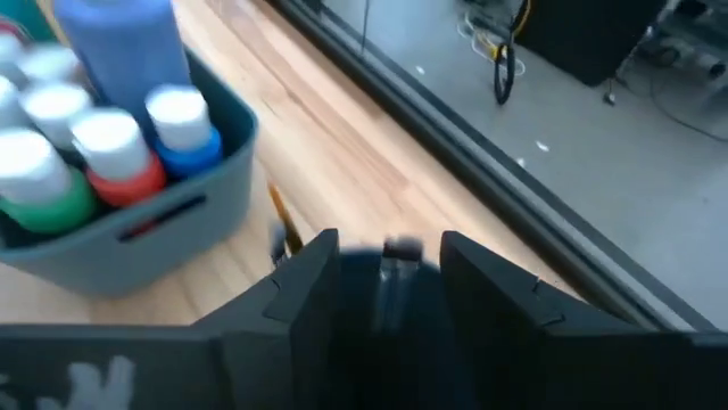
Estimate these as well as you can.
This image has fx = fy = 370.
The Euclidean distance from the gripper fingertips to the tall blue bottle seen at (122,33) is 16.2 centimeters.
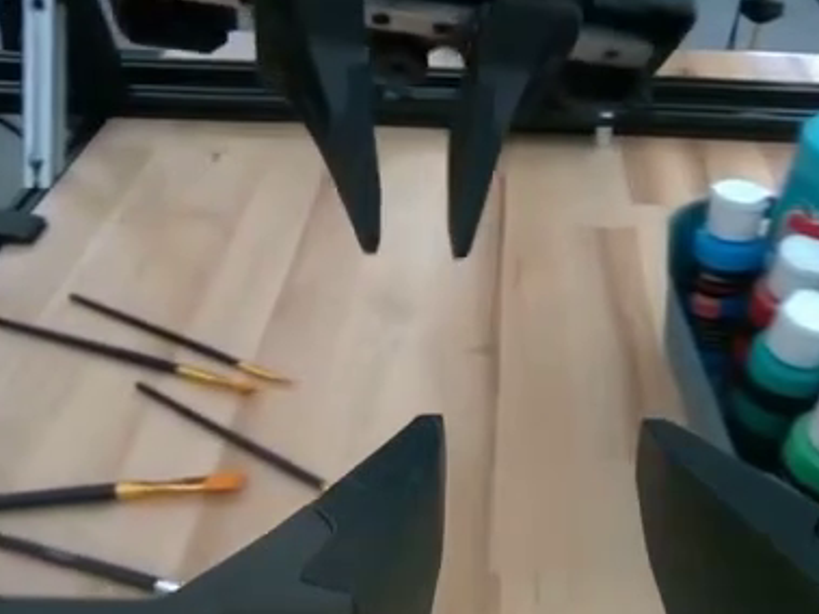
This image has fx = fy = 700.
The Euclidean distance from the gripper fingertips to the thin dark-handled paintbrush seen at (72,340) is 38.6 centimeters.
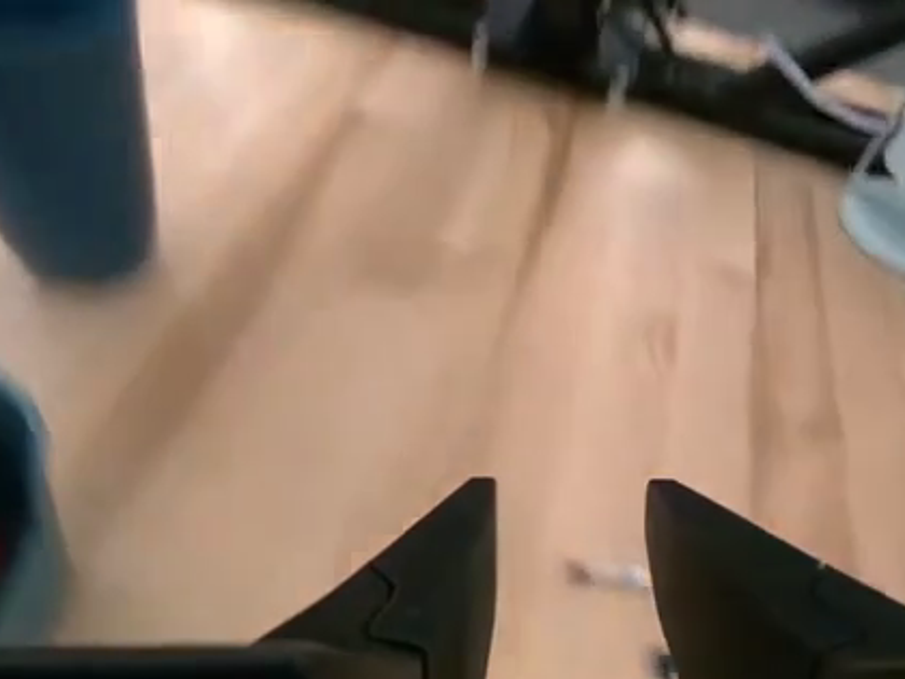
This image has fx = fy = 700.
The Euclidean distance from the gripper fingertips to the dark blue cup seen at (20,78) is 25.0 centimeters.
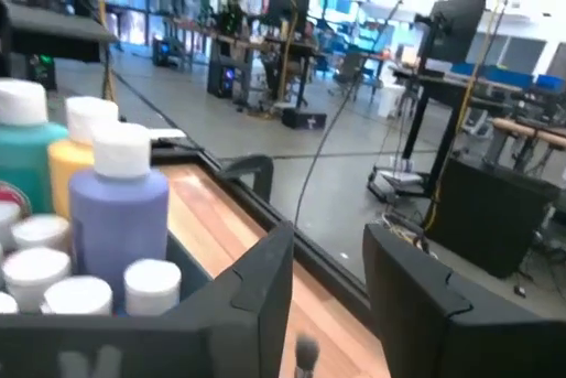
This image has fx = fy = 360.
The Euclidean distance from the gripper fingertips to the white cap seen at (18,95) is 21.8 centimeters.
